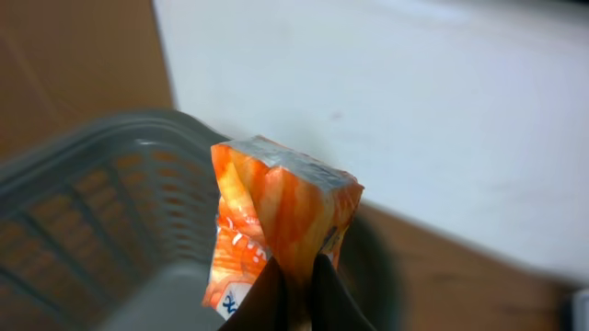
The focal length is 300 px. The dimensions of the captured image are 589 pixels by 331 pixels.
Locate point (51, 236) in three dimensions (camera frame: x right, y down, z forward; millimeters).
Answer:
(-233, 67, 280)

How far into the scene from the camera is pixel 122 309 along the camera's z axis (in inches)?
15.28

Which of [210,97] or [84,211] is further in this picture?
[210,97]

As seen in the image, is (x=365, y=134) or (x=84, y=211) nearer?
(x=84, y=211)

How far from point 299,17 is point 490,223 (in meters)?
0.455

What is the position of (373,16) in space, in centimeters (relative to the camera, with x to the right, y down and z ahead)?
(9.7, -19.0, 37.7)

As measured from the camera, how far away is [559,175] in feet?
1.330

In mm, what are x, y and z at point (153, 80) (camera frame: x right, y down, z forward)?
(-302, -180, 624)

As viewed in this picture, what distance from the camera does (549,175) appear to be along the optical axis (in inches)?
16.16

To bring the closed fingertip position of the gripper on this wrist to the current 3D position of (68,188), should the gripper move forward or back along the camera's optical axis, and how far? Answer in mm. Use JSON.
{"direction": "forward", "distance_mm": 180}

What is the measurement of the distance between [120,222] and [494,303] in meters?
0.569

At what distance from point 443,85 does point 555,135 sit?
0.499 ft

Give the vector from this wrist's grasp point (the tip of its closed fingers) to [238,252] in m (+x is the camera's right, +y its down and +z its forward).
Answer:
(-0.021, -0.001, 0.016)

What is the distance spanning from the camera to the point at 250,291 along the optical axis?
6.9cm

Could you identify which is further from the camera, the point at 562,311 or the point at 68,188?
the point at 562,311

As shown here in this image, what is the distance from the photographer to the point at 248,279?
0.362 ft

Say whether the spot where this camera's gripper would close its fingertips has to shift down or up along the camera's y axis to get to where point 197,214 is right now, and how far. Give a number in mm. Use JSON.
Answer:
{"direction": "down", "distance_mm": 27}

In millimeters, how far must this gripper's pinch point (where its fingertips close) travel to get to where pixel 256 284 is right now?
25

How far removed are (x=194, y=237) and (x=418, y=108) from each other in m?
0.360

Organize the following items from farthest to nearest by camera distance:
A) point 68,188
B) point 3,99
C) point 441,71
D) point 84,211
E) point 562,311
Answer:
1. point 3,99
2. point 562,311
3. point 441,71
4. point 84,211
5. point 68,188

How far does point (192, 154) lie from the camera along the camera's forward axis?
30.5cm

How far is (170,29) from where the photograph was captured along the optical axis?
526 mm

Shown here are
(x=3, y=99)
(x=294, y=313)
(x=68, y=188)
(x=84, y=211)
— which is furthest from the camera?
(x=3, y=99)

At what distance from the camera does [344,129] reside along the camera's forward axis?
505 millimetres

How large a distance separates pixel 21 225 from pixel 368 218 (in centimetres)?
49.6

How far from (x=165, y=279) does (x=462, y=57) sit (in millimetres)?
493

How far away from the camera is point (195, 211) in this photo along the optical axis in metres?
0.371
